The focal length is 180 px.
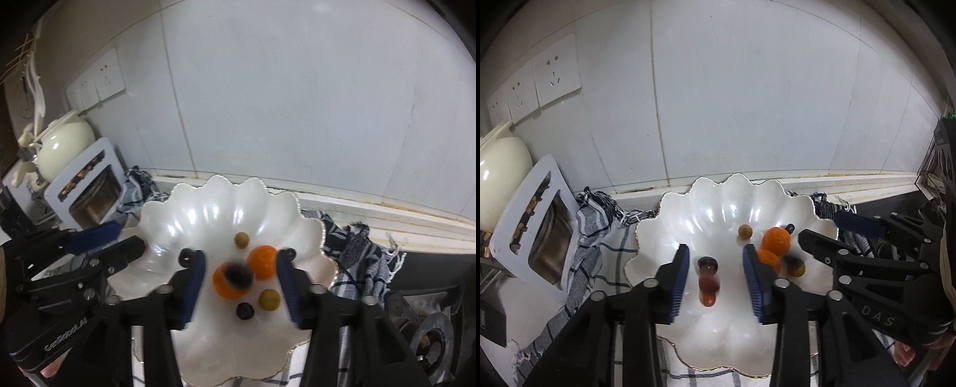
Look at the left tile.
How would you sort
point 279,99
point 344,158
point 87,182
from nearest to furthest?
1. point 279,99
2. point 344,158
3. point 87,182

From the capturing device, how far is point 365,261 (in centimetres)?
20.1

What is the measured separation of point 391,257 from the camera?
0.21 metres

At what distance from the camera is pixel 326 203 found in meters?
0.28

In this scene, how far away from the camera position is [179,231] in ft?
0.93

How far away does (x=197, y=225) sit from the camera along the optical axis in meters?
0.29

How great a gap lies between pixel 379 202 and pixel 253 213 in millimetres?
223

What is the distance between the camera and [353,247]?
21.9 cm

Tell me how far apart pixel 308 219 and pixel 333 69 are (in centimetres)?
19.2

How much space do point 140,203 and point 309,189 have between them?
33.0cm

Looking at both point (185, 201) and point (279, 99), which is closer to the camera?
point (279, 99)

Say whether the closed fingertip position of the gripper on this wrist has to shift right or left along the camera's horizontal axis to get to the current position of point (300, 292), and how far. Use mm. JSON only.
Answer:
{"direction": "right", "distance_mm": 27}

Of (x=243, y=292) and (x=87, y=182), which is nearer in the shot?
(x=243, y=292)

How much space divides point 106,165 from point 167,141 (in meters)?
0.15

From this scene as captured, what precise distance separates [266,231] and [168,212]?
0.517 ft

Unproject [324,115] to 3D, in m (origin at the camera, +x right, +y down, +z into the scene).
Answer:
(0.106, -0.112, 0.195)

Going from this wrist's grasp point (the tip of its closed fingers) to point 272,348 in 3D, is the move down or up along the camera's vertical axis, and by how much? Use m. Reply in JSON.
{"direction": "down", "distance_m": 0.112}

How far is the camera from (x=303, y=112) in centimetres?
20.2

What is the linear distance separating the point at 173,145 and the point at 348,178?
11.79 inches

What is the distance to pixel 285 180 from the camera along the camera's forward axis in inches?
11.43

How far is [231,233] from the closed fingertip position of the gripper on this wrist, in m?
0.16

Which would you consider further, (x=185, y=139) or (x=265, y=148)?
(x=185, y=139)

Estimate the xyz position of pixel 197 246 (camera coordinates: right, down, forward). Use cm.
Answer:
(-6.8, 6.5, 27.6)

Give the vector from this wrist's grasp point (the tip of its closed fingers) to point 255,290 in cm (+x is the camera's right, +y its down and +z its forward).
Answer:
(1.8, 7.5, 9.3)

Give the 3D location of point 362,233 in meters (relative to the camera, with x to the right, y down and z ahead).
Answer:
(0.190, 0.045, 0.238)

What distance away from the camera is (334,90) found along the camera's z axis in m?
0.17

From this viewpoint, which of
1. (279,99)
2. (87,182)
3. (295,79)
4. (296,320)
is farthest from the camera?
(87,182)
